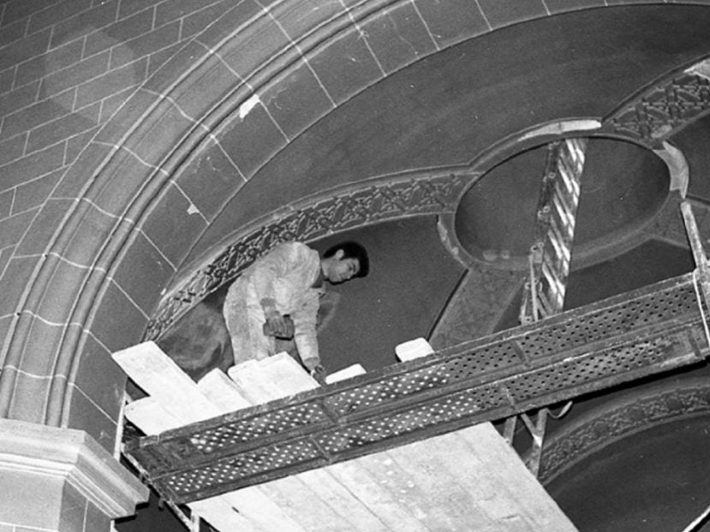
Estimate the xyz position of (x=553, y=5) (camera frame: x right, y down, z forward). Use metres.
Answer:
(1.03, -1.35, 6.76)

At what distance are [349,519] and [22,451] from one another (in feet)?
5.06

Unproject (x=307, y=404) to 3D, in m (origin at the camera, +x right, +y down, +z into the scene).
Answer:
(-0.21, 0.60, 5.71)

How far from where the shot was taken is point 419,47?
6.89m

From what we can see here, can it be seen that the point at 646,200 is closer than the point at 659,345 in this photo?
No

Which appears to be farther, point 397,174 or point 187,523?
point 397,174

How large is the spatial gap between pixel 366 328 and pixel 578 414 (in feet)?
7.31

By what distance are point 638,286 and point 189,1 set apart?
13.2ft

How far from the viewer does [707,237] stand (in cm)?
893

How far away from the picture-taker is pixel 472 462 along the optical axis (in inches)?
230

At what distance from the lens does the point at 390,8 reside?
6696mm

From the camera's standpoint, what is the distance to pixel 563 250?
330 inches

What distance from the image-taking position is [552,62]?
7854 mm

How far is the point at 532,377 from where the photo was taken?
5.66 m

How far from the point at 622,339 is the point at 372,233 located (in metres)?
3.46

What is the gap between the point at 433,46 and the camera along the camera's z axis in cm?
690

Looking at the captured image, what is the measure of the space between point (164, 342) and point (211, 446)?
97.9 inches

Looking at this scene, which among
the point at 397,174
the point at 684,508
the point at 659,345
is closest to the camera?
the point at 659,345

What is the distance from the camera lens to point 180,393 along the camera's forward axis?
229 inches

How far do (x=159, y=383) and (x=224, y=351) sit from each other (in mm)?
2696

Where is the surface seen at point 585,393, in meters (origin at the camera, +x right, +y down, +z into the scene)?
(1.02, 0.56, 5.76)

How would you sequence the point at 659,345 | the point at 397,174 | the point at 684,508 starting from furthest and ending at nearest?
1. the point at 684,508
2. the point at 397,174
3. the point at 659,345

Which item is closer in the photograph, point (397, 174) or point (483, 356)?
point (483, 356)
